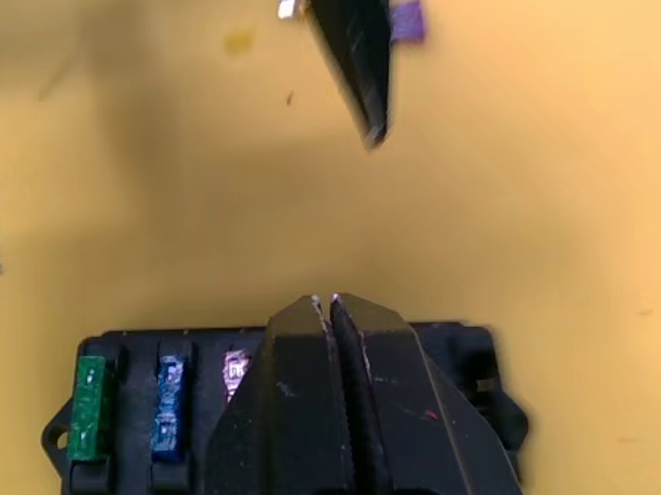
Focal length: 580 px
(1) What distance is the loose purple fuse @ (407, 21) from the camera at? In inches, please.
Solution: 8.1 inches
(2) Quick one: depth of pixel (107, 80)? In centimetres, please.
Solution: 18.5 centimetres
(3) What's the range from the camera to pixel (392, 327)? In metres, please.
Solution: 0.080 metres
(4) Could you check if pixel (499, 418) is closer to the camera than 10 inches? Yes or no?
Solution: yes
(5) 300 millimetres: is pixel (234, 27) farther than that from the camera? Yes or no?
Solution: no
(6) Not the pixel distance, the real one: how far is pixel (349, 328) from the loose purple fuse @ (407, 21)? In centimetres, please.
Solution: 15.5 centimetres
